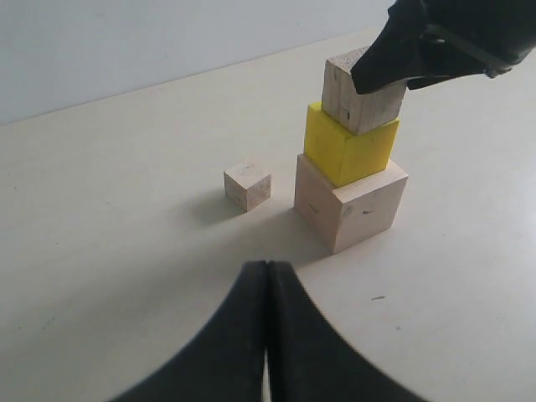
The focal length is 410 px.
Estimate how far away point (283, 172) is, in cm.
52.7
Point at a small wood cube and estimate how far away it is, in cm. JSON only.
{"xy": [248, 186], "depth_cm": 45.2}
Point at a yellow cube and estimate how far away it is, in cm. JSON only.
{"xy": [347, 157], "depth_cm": 36.6}
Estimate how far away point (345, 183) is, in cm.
39.2
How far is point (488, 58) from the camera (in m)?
0.242
